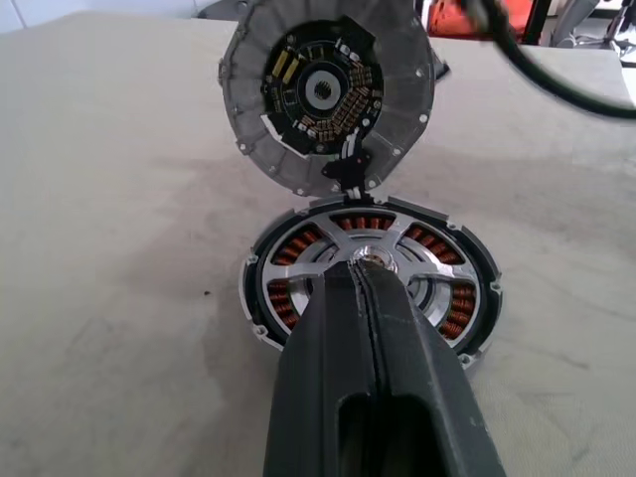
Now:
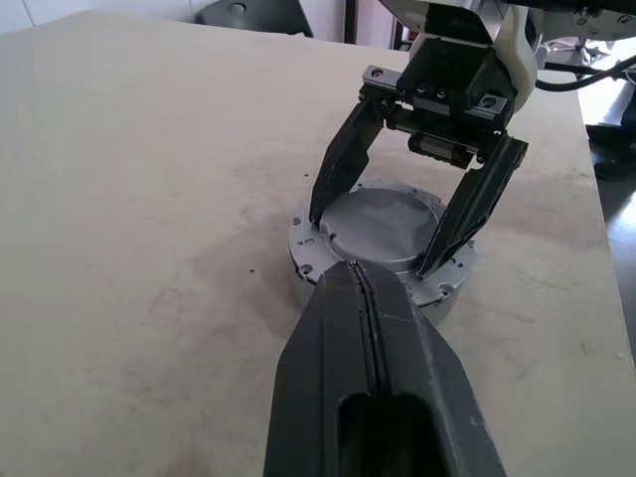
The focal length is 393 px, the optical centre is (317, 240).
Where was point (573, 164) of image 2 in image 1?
[625, 154]
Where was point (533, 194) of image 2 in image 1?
[575, 190]
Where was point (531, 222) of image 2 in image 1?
[575, 226]
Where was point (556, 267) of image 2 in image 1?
[617, 287]
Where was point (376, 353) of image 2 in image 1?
on the gripper
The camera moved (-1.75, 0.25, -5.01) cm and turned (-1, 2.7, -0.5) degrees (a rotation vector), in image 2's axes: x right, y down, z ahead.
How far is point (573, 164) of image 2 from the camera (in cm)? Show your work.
In image 1: (625, 154)
Lens distortion: small
Without the rotation = (625, 154) rotated by (1, -2.7, 0.5) degrees = (598, 152)
Shift in x = 598 - 573 = 25 px
Pixels from centre = 598 - 317 = 281 px
Depth = (focal length * move right - pixels from centre * move ahead) / shift = (393 * (-1.75) - 281 * (-5.01)) / 25 = (-687.75 - (-1407.81)) / 25 = 720.06 / 25 = 28.8 cm
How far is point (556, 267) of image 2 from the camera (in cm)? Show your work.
In image 1: (617, 287)
Lens distortion: small
Without the rotation = (617, 287) rotated by (1, -2.7, 0.5) degrees = (588, 281)
Shift in x = 588 - 556 = 32 px
Pixels from centre = 588 - 317 = 271 px
Depth = (focal length * move right - pixels from centre * move ahead) / shift = (393 * (-1.75) - 271 * (-5.01)) / 32 = (-687.75 - (-1357.71)) / 32 = 669.96 / 32 = 20.9 cm
